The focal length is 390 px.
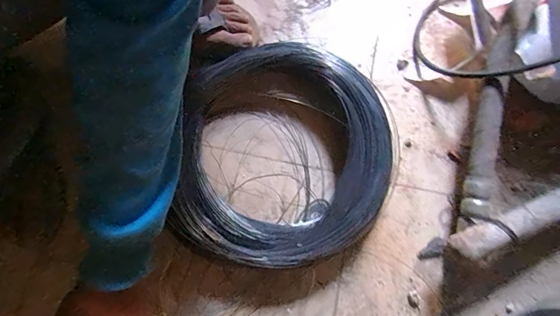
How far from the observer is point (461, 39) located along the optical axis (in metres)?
0.611

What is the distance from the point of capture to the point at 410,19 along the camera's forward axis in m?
0.632

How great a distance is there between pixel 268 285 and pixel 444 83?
397 mm

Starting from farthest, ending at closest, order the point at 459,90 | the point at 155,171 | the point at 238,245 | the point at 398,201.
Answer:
1. the point at 459,90
2. the point at 398,201
3. the point at 238,245
4. the point at 155,171

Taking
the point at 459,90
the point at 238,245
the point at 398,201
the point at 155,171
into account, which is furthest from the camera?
the point at 459,90

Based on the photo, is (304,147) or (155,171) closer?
(155,171)

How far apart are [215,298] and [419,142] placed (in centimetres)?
35.4

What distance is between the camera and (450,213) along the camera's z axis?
51.9 cm

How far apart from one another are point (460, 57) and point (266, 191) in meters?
0.365

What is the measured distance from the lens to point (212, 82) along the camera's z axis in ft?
1.903

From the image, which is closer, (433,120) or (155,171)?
(155,171)

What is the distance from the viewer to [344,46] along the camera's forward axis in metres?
0.620

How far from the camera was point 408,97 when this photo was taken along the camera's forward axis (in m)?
0.582

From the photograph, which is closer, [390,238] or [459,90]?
[390,238]

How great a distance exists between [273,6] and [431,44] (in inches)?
10.34

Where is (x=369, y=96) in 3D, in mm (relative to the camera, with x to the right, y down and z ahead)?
(122, -84, 525)

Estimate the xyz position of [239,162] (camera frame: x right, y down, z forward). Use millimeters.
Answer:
(-58, 6, 553)

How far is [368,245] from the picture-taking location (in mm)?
516

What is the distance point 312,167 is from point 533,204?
0.899ft

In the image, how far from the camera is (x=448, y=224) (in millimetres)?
516

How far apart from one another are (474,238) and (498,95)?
7.13 inches

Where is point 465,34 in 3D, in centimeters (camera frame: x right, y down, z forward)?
(29.4, -19.6, 61.2)

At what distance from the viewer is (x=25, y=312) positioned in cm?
45.9
